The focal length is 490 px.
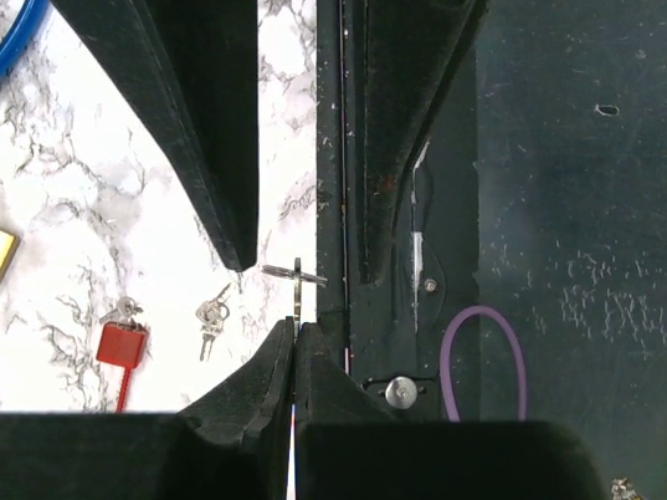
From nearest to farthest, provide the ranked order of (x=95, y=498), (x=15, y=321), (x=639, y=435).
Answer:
(x=95, y=498), (x=15, y=321), (x=639, y=435)

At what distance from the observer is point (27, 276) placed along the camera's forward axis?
1.277 ft

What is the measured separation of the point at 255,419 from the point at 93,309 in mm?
375

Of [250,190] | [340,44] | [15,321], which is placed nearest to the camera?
[250,190]

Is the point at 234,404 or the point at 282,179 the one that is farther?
the point at 282,179

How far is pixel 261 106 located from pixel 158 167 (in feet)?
0.335

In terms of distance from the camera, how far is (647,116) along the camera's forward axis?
490 mm

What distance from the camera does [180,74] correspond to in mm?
90

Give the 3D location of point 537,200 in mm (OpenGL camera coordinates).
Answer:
(193, 46, -468)

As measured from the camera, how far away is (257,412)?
79 mm

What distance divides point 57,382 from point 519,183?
44.7cm

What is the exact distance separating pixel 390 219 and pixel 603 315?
0.454 meters

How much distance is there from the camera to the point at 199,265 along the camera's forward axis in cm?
41.4

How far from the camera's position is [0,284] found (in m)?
0.385

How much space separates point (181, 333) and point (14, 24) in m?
0.277

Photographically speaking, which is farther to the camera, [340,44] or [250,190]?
[340,44]

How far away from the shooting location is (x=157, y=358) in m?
0.407

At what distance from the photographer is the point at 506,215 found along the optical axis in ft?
1.518

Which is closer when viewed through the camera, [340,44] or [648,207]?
[340,44]

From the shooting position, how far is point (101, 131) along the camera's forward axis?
40.1 centimetres

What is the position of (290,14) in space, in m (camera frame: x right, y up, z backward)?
(-0.038, 0.204, -0.429)

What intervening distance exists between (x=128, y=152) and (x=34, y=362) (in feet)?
0.628

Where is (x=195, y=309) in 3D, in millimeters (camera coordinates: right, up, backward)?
(-119, -51, -413)
